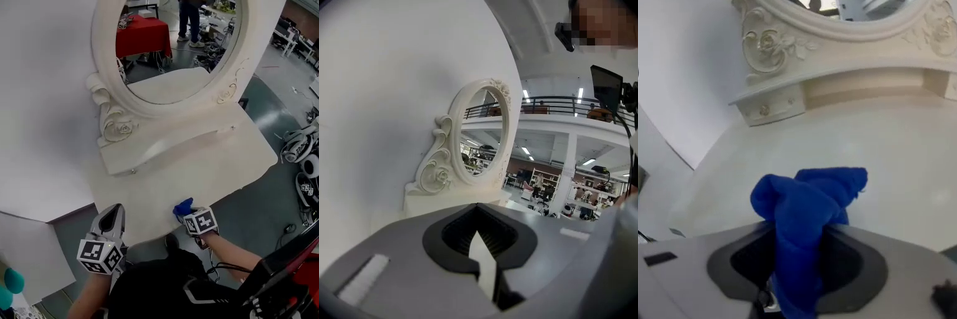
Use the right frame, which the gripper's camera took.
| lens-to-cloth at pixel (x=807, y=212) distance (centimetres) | 8.4 |
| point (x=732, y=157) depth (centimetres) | 26.1 |
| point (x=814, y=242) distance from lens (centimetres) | 8.0 |
